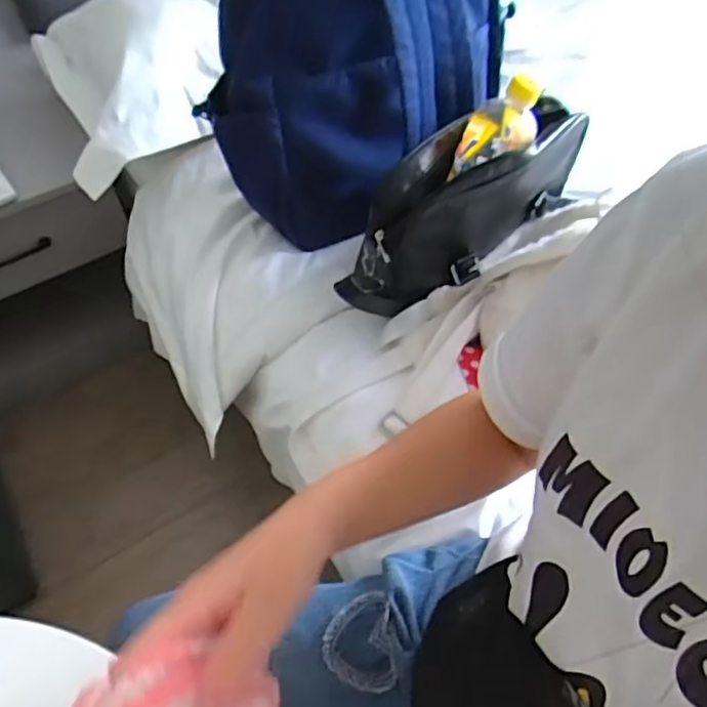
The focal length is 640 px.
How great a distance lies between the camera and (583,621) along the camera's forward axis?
1.028ft

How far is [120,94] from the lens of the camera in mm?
830

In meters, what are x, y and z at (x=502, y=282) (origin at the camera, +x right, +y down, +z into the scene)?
(0.155, -0.074, 0.667)

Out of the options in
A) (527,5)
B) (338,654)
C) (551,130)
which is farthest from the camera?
(527,5)

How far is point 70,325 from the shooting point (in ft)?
3.87

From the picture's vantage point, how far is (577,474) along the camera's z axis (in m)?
0.31

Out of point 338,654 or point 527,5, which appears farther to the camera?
point 527,5

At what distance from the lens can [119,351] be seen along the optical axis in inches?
50.10

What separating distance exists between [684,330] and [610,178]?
0.85 m

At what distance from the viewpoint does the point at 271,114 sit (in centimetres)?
67.5

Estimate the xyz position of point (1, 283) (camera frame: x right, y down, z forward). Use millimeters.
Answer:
(-576, -115, 1047)

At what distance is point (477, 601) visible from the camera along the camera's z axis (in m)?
0.46

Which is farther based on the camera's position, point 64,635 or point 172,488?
point 172,488

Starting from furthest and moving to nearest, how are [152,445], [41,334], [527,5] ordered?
1. [152,445]
2. [41,334]
3. [527,5]

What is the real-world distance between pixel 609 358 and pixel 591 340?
0.036ft

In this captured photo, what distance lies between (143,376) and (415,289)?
2.627ft

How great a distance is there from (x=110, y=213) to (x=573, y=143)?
0.74 meters

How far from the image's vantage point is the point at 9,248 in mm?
1009

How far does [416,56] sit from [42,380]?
0.95 m

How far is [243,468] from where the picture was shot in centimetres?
121.5

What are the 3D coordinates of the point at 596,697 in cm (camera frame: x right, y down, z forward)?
(11.5, 16.2, 30.2)

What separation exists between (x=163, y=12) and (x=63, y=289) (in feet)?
1.63

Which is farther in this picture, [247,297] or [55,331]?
[55,331]
